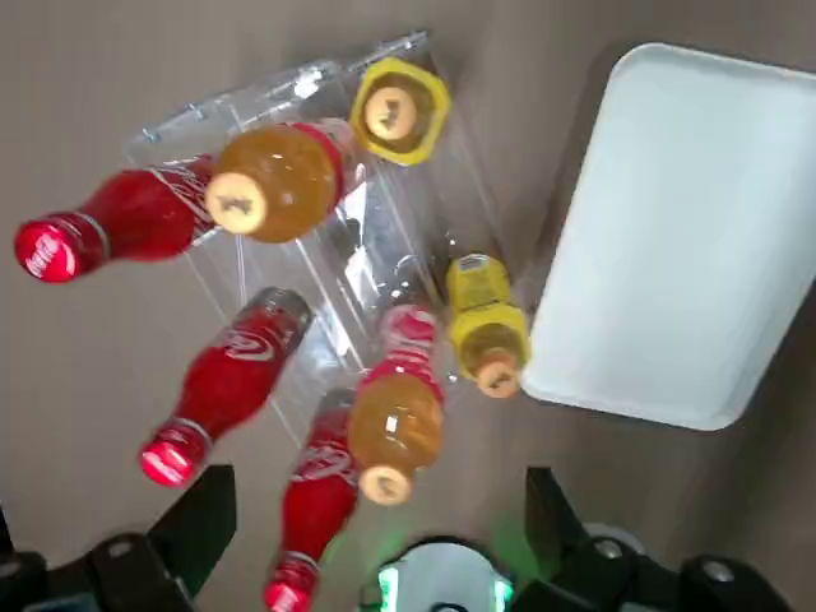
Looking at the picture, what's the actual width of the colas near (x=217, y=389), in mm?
About 48 millimetres across.

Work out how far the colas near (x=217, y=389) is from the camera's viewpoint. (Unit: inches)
About 11.2 inches from the camera.

